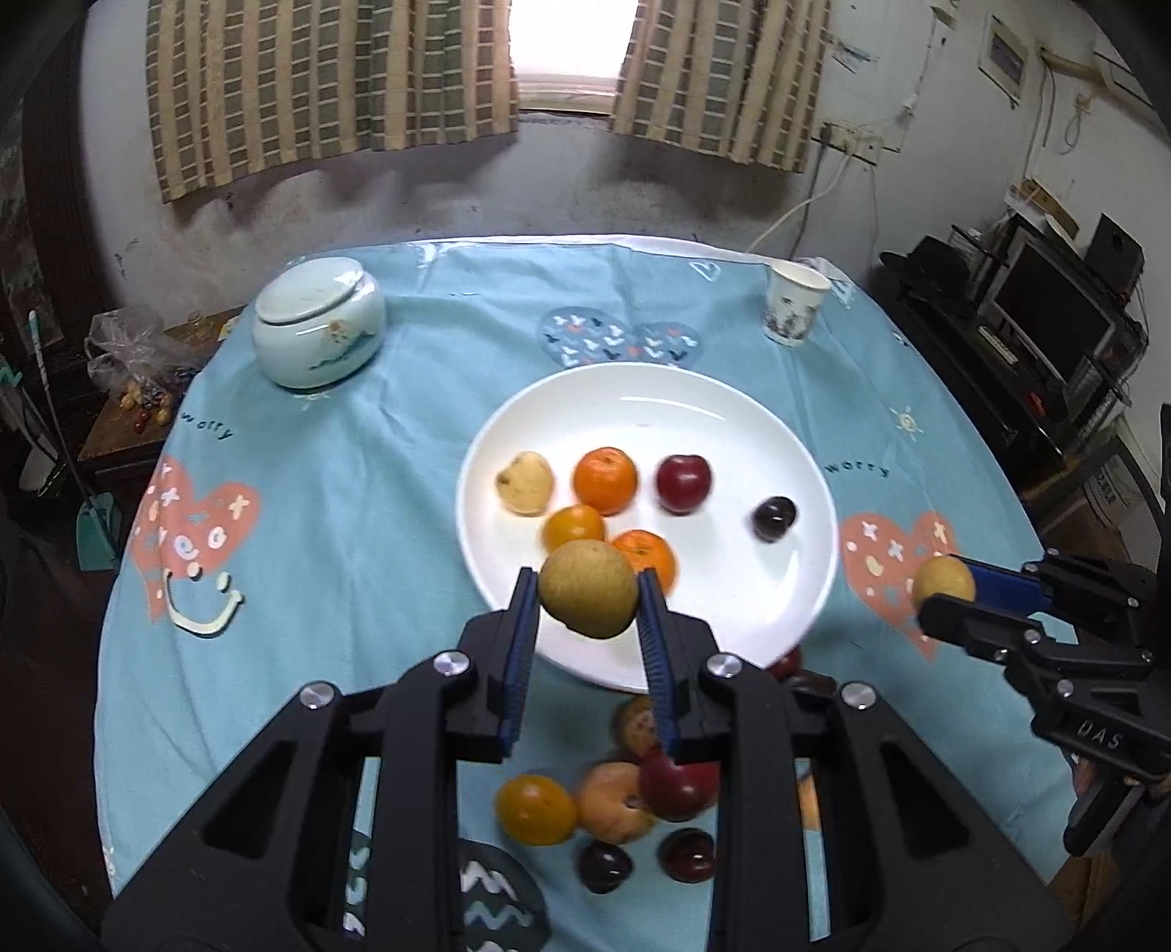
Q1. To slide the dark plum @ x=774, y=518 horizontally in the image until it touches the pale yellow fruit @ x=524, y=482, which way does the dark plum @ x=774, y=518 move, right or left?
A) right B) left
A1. B

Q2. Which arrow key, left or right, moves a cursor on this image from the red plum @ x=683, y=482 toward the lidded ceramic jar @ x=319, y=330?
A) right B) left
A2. B

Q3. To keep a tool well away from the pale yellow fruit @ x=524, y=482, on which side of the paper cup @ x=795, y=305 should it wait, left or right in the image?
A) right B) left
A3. A

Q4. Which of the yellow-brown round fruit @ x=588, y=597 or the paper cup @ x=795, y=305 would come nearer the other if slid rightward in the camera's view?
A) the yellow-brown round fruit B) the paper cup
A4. A

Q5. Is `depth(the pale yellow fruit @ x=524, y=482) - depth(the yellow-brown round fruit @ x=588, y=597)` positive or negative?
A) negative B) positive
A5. B

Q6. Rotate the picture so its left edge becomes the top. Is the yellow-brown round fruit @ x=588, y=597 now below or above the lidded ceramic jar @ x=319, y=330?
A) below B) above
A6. A

